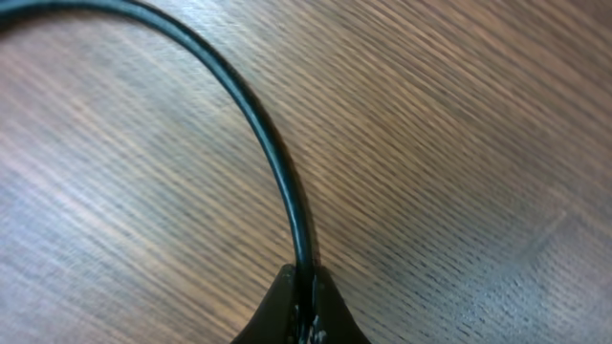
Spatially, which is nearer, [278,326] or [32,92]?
[278,326]

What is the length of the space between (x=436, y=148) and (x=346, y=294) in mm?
55

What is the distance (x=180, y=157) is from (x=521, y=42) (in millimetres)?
107

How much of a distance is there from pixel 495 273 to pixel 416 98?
6.2 centimetres

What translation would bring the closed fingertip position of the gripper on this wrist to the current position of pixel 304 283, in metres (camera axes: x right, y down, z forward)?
(0.000, 0.001, 0.002)

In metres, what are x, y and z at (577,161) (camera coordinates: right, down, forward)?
(0.083, -0.003, 0.094)

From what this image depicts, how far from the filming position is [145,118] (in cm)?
9.4

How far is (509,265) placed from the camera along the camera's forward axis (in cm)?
9.9

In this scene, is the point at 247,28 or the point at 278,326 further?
the point at 247,28

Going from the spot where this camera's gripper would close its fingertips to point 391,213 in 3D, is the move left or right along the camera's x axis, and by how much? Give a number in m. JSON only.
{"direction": "right", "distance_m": 0.028}

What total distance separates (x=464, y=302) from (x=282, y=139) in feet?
0.260

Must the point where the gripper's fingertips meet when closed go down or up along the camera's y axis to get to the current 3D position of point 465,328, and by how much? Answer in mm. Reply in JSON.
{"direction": "down", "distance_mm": 18}

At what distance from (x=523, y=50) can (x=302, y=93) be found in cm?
6.6

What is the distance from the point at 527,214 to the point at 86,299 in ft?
0.480

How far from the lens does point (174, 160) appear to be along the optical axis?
96mm

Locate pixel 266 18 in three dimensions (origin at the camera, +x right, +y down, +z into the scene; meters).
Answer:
(-0.012, -0.045, 0.090)

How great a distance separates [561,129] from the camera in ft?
0.304

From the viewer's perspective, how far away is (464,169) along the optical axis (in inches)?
3.73

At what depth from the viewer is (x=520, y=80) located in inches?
3.57

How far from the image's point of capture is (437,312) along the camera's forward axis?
0.101 meters

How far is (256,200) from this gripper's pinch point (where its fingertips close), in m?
0.029

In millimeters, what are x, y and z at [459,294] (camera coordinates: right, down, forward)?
(50, 40, 100)

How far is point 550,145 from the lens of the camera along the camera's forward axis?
0.306 ft

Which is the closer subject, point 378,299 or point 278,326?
point 278,326

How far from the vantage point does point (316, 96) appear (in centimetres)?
9.3
